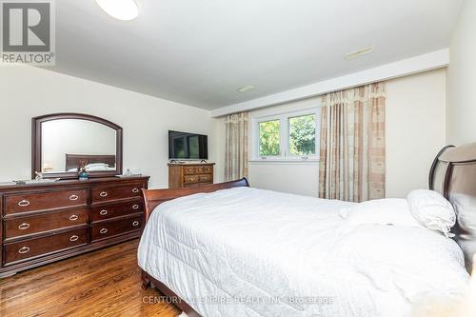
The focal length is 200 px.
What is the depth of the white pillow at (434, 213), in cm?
98.9
